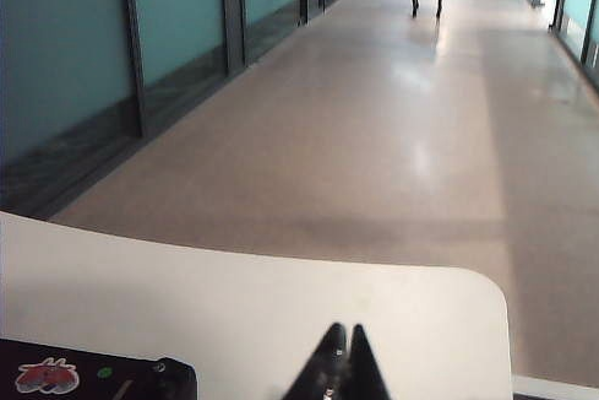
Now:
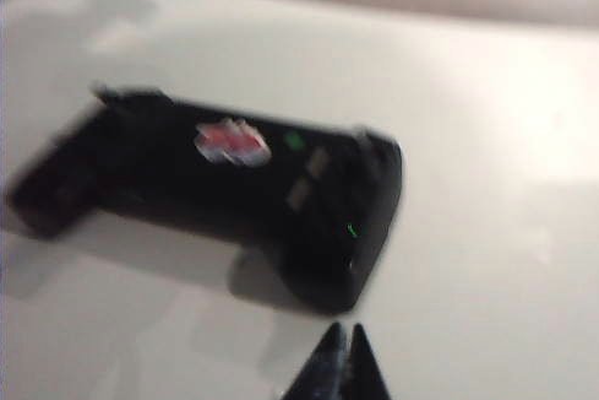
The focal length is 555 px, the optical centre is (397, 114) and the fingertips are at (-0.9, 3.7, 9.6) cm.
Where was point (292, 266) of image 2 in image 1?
out of view
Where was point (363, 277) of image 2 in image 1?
out of view
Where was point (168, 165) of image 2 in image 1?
out of view
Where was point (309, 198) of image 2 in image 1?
out of view
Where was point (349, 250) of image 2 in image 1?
out of view
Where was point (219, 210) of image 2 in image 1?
out of view
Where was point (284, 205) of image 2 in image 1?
out of view
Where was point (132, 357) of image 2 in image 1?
out of view
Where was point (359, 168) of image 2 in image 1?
[157, 395]
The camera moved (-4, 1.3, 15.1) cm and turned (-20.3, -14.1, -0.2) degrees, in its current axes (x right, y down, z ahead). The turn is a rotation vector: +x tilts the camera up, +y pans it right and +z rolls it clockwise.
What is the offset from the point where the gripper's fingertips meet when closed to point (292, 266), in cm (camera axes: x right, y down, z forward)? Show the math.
In image 1: out of view, so can't triangulate
Estimated depth ≈ 27.4 cm
Right of the camera = (x - centre x) · depth / focal length = (292 - 397) · 27.4 / 555 = -5.2 cm
Down from the camera = (y - centre y) · depth / focal length = (266 - 114) · 27.4 / 555 = 7.5 cm
From the fingertips = (right, down, depth) - fingertips = (-5.2, 7.5, 27.4) - (-0.9, 3.7, 9.6) = (-4.3, 3.8, 17.8) cm
Would closing now pinch that exact spot? no
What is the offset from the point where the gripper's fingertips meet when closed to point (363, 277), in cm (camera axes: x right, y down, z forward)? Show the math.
In image 1: out of view, so can't triangulate
Estimated depth ≈ 28.7 cm
Right of the camera = (x - centre x) · depth / focal length = (363 - 397) · 28.7 / 555 = -1.8 cm
Down from the camera = (y - centre y) · depth / focal length = (277 - 114) · 28.7 / 555 = 8.4 cm
From the fingertips = (right, down, depth) - fingertips = (-1.8, 8.4, 28.7) - (-0.9, 3.7, 9.6) = (-0.9, 4.7, 19.1) cm
Would closing now pinch that exact spot? no
